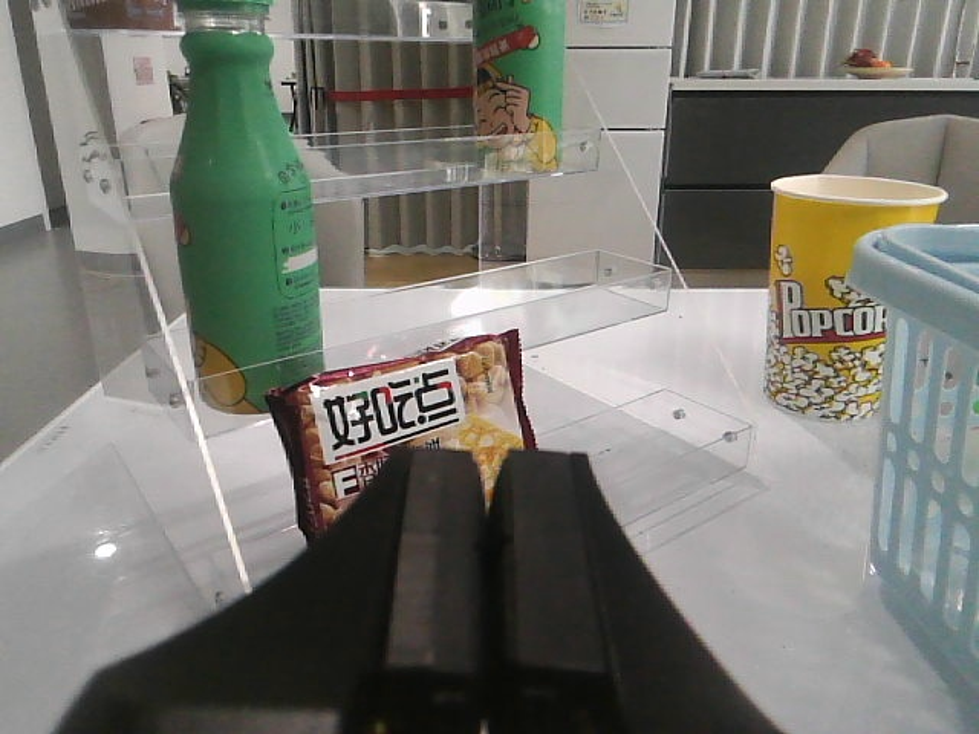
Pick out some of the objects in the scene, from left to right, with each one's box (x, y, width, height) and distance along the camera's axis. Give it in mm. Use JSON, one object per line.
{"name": "green bottle", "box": [170, 0, 153, 413], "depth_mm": 342}
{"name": "clear acrylic shelf", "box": [208, 361, 545, 222], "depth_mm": 545}
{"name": "brown snack bag", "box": [266, 330, 269, 211], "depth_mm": 350}
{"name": "green chip can", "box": [474, 0, 92, 171], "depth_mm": 508}
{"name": "yellow popcorn bucket", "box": [763, 174, 184, 247], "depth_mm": 573}
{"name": "beige chair", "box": [823, 115, 156, 108], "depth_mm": 1794}
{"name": "light blue plastic basket", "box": [847, 225, 132, 465], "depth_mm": 351}

